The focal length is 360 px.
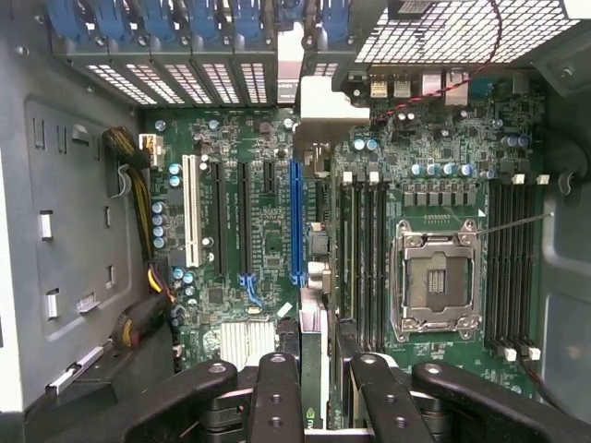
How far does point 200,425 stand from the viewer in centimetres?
9.4

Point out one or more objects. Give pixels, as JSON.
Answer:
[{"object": "gpu", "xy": [312, 268]}]

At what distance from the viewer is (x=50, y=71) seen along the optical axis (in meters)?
0.17

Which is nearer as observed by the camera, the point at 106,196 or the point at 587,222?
the point at 106,196

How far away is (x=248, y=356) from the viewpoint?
0.29m

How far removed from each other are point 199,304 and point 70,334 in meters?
0.12

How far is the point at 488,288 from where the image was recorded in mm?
299

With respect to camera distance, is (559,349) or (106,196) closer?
(106,196)

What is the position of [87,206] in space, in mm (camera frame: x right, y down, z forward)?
(-119, -11, 207)

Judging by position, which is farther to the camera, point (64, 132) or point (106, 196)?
point (106, 196)

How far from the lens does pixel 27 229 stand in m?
0.16

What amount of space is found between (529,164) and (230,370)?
0.30 metres

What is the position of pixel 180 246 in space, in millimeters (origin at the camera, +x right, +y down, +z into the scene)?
(-91, 17, 290)

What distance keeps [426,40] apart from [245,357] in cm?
26.0

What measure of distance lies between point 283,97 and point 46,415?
0.747ft

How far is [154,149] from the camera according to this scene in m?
0.26

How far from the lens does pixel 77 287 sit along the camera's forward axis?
19.4cm

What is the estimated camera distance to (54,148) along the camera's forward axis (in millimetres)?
177
